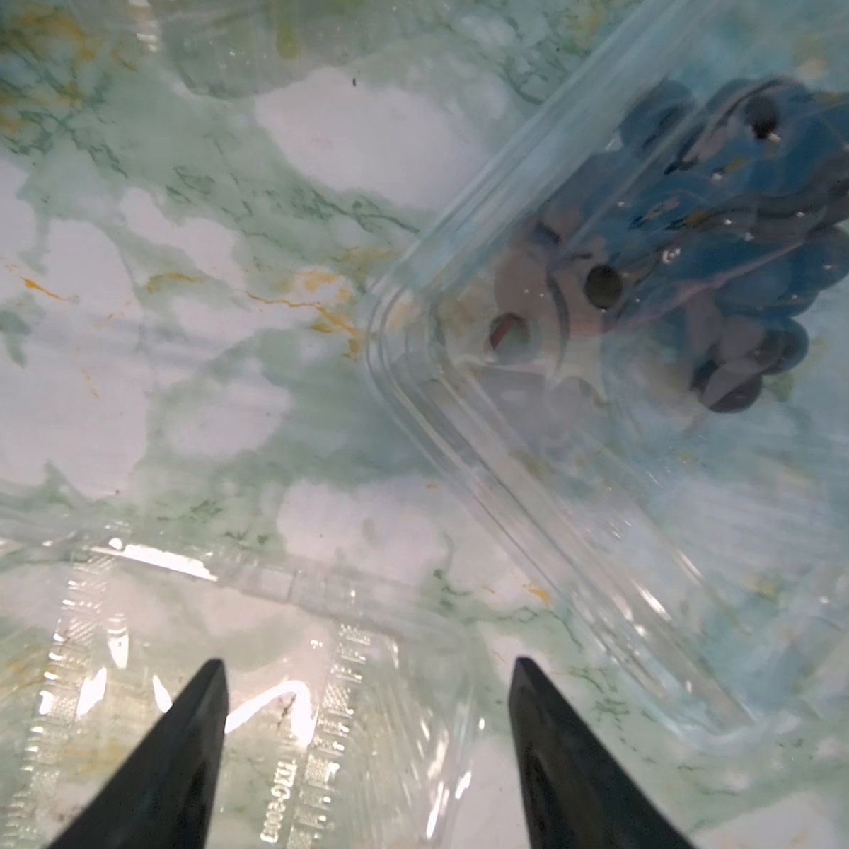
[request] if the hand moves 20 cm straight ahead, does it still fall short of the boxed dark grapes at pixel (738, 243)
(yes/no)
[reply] No.
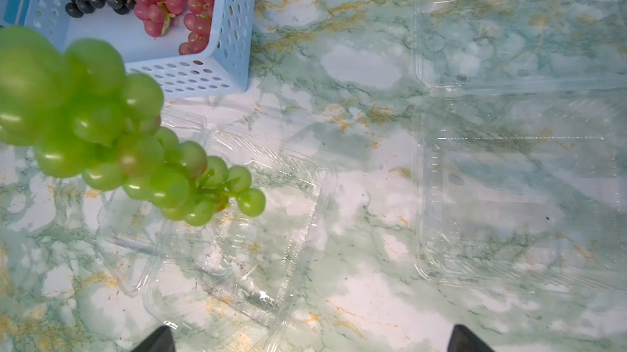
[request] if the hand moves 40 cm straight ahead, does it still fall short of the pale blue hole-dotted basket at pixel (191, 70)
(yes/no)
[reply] No.
